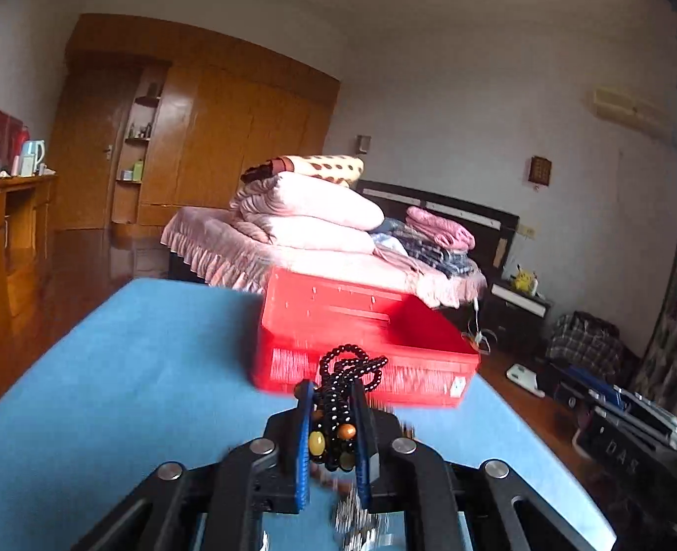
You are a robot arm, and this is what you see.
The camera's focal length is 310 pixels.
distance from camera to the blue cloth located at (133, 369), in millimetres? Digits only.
246
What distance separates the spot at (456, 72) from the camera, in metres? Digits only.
2.605
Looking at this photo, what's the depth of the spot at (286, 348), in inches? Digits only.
10.6
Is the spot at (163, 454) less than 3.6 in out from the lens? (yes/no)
no
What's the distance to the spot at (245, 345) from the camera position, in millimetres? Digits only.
356
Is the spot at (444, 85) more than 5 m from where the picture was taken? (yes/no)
no
